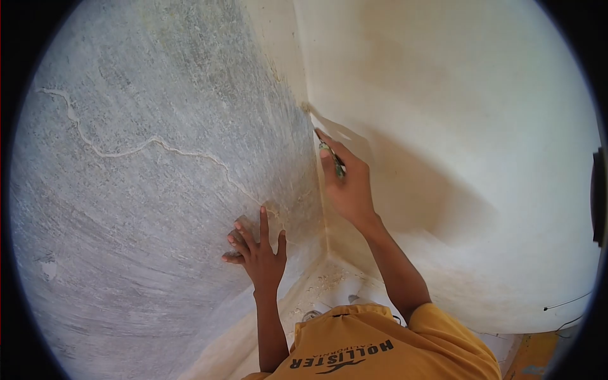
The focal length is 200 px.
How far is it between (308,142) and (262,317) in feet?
1.32

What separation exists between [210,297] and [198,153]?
1.109ft

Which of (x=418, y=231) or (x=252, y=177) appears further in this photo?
(x=418, y=231)

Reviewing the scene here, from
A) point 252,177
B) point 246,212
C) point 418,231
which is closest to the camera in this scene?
point 252,177

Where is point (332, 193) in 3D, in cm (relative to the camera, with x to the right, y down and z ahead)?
(3.5, -0.5, 27.8)

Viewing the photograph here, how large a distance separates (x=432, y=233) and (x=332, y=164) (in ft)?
1.14

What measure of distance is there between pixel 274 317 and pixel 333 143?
38.3 centimetres

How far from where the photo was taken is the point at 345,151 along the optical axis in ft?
0.94

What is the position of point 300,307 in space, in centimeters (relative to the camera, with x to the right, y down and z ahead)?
(-6.4, 89.6, 140.6)

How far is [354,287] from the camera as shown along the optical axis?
1.43 metres

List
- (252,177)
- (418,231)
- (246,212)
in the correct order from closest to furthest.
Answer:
1. (252,177)
2. (246,212)
3. (418,231)

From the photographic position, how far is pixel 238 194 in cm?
29.9

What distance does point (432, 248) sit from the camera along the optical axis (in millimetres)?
489

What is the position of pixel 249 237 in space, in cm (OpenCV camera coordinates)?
(-11.5, 7.9, 36.5)

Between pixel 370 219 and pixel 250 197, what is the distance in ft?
0.67

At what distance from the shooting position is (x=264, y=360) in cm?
33.9

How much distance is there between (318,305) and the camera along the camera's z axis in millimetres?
1394

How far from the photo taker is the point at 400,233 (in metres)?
0.54

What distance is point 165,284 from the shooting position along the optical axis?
228mm

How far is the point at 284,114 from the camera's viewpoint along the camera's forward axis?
0.29 metres

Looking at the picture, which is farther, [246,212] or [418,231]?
[418,231]

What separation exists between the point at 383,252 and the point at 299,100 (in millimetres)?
292
